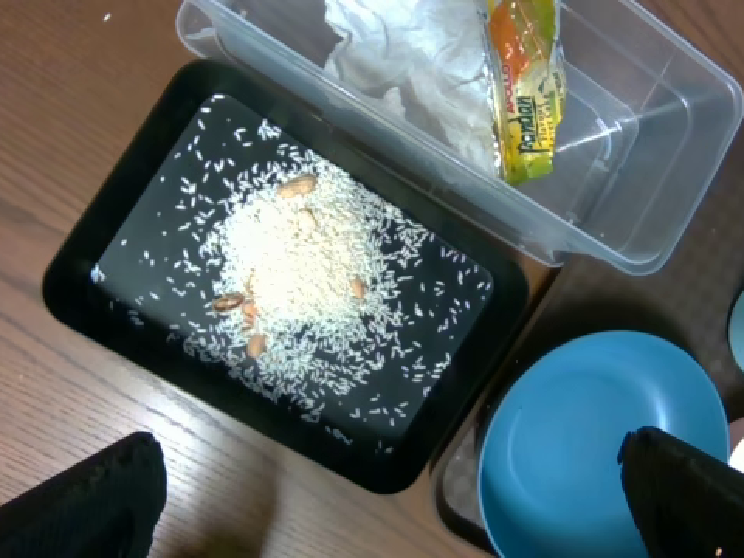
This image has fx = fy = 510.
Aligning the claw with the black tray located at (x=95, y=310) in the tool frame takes 20 cm left and 9 cm down.
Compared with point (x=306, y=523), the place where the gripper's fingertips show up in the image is higher.
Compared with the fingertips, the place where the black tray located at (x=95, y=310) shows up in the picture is higher.
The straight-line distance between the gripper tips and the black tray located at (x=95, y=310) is 31 cm.
